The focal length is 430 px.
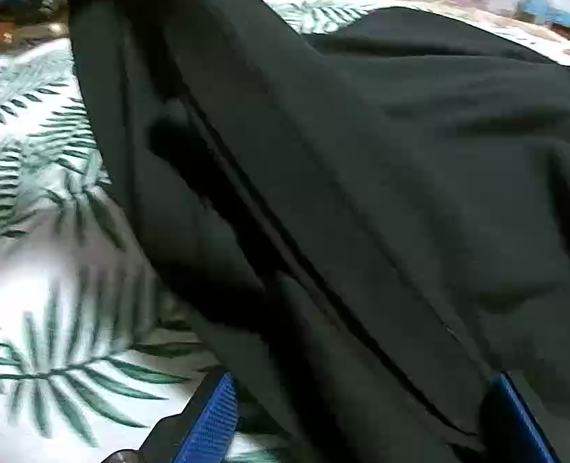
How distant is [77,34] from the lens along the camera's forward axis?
4.01 inches

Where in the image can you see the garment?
[438,182]

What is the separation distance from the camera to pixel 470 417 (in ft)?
0.321

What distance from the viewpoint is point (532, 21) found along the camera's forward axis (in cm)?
148.7

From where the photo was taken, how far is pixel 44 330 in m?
0.130

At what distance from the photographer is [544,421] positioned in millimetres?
73

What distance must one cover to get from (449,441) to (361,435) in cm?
2.5

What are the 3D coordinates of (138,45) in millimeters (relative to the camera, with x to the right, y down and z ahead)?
(-43, -52, 108)

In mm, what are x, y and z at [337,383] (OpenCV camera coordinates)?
(12, 36, 96)

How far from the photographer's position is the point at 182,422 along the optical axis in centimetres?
8.6

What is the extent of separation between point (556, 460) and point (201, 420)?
7.5 cm

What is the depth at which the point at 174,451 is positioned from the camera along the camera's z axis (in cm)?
7.6

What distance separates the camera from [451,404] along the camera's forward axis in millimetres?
98
